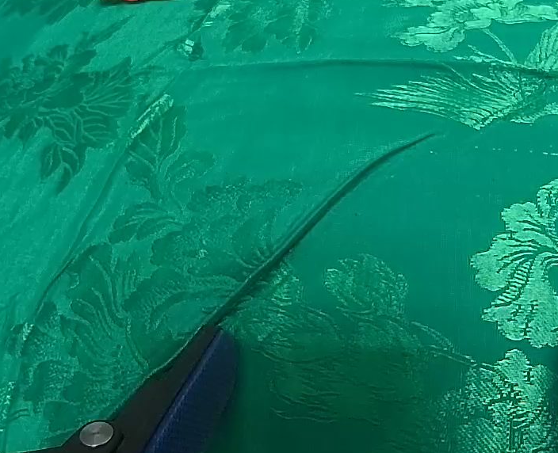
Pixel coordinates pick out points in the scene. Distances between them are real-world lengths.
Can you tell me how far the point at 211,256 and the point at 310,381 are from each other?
0.049 m

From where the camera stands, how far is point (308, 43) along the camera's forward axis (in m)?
0.198

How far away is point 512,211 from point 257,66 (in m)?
0.119

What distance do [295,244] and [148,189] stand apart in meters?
0.059

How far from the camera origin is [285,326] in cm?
12.7

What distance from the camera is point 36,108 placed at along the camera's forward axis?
21.8cm

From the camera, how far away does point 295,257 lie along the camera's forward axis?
138mm

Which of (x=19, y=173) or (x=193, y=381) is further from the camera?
(x=19, y=173)

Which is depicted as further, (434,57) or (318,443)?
(434,57)

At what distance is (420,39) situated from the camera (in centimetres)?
18.6

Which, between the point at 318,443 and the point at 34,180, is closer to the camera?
the point at 318,443

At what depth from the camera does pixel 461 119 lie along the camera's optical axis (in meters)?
0.155

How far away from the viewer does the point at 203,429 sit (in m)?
0.097

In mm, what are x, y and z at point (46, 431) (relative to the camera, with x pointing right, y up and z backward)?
(-71, -58, -123)

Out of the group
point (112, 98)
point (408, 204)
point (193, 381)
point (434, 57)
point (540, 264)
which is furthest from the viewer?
point (112, 98)

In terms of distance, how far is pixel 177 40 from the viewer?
0.729ft

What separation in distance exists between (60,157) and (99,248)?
58 mm

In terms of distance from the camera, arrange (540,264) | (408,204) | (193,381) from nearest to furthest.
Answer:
(193,381) → (540,264) → (408,204)

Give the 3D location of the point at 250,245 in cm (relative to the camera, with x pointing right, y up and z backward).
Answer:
(-0.8, -0.5, -14.4)

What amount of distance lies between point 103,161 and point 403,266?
120 millimetres

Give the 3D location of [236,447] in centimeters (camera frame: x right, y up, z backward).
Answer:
(-1.3, -5.4, -11.1)

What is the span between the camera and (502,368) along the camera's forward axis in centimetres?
10.6

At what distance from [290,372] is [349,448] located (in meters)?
0.024
